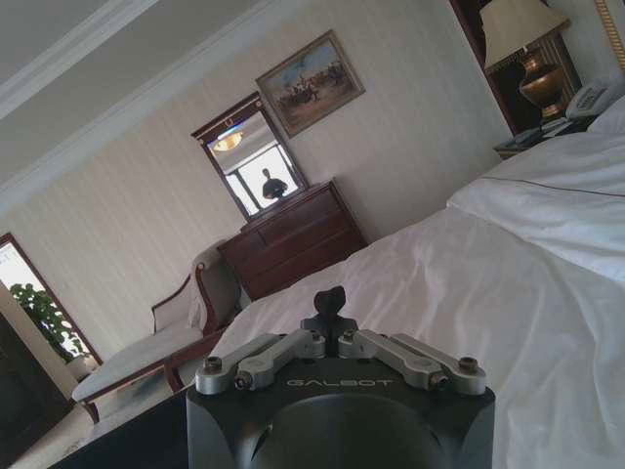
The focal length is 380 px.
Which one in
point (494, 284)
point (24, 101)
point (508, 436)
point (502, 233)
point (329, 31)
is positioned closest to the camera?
point (508, 436)

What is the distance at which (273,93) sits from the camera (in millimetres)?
3473

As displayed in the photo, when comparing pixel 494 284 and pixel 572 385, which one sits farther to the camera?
pixel 494 284

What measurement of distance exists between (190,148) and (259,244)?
121.0cm

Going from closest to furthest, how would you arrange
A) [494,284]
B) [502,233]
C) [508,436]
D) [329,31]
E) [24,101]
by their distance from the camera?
[508,436] → [494,284] → [502,233] → [24,101] → [329,31]

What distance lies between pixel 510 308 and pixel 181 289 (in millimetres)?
3606

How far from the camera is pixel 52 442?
3.719 metres

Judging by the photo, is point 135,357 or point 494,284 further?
point 135,357

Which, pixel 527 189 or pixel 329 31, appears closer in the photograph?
pixel 527 189

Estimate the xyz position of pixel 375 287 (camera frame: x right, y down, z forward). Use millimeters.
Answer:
(209, 157, 1195)

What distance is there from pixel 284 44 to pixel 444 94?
1.480m

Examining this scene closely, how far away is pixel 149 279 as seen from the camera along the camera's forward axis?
400.4 cm

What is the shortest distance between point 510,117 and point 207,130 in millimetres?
2667

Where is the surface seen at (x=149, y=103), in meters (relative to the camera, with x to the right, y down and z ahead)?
(-1.488, -1.263, 3.575)

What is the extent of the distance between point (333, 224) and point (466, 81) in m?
1.708

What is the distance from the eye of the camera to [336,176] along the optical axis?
3.593 metres

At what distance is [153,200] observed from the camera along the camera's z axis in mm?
3805

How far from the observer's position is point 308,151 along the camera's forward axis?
140.57 inches

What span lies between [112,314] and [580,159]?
14.255 feet

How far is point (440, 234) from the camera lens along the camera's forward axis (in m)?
1.311

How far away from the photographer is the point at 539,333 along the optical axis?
2.065 ft

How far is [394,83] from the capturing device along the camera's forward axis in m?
3.368

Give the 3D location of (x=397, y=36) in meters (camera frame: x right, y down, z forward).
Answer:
(0.772, -1.734, 3.282)
